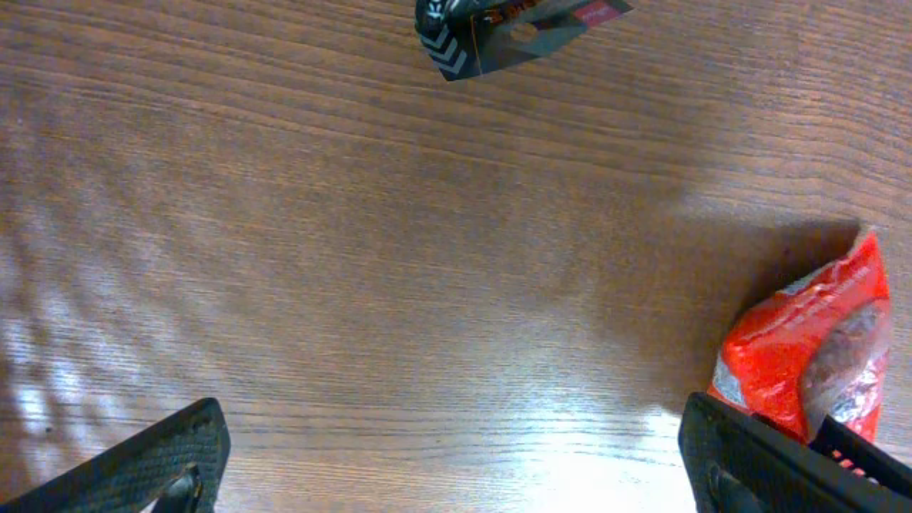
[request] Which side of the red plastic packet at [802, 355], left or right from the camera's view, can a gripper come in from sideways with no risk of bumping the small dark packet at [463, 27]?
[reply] Right.
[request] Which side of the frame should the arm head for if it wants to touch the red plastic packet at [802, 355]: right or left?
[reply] Right.
